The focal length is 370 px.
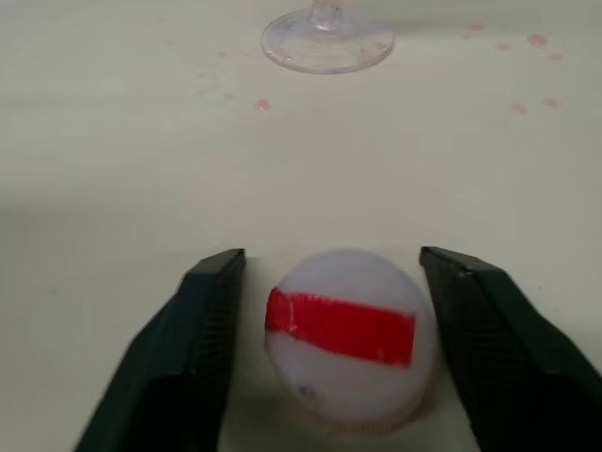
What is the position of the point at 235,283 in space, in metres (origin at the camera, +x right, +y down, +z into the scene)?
(-0.015, 0.014, 0.093)

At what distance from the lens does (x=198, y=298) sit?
72 millimetres

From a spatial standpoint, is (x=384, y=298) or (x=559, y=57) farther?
(x=559, y=57)

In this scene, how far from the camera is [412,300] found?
0.085m

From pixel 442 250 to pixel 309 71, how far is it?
0.384ft

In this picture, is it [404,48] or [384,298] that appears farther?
[404,48]

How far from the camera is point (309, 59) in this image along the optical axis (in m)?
0.183

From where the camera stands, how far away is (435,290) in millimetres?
92

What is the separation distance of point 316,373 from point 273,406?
0.053ft

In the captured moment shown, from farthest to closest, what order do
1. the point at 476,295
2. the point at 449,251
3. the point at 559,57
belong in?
the point at 559,57 → the point at 449,251 → the point at 476,295

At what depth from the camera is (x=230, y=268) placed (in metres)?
0.090

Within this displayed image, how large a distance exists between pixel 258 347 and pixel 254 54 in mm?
154

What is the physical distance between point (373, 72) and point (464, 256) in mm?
117

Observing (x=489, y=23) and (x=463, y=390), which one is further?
(x=489, y=23)

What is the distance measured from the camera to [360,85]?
17.1 cm

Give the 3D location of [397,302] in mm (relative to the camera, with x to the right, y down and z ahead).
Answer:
(23, 17, 83)

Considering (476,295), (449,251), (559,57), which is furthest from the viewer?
(559,57)

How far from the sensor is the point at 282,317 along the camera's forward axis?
0.083 meters

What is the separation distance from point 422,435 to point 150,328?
0.061m

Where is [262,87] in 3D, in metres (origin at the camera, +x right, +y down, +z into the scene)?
(-0.016, -0.066, 0.171)

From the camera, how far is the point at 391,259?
10.5 cm

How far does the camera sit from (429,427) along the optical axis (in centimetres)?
7.9
